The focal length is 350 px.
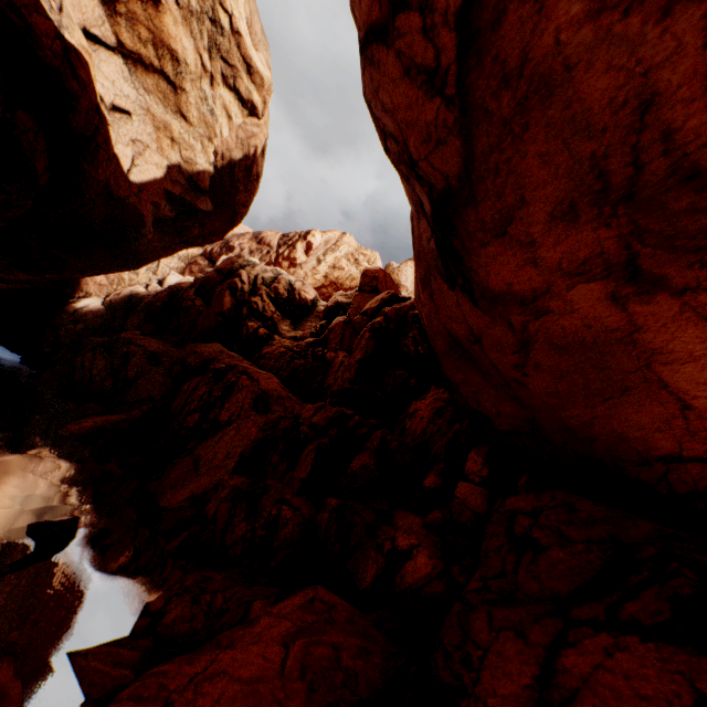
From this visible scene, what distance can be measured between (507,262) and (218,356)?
82.5 feet

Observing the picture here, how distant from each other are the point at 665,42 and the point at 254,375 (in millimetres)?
21438

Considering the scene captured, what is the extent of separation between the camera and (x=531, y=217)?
5.41m

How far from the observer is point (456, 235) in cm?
680

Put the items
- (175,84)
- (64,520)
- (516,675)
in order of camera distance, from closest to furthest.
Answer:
(516,675), (64,520), (175,84)

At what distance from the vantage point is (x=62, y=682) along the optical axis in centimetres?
782

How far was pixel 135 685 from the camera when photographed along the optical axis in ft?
24.7

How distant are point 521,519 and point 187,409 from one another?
19.2 meters

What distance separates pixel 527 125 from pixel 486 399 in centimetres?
753

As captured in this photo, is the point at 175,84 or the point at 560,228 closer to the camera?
the point at 560,228

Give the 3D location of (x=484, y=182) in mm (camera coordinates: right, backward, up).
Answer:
(1985, -5359, 2588)

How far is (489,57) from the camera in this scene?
4285 mm

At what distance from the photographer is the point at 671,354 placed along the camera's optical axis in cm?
568

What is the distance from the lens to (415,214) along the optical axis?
8.91 meters

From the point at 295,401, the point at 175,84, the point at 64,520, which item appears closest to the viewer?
the point at 64,520

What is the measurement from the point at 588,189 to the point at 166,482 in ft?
67.2

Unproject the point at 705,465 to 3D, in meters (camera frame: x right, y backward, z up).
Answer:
(6.38, -6.41, -2.03)

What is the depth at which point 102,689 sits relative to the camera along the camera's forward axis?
7824 mm

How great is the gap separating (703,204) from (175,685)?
12.1 m

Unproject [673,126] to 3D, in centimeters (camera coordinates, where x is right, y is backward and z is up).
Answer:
(339, -374, 240)

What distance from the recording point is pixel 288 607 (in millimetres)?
9164

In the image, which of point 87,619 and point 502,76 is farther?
point 87,619

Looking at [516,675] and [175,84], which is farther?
[175,84]
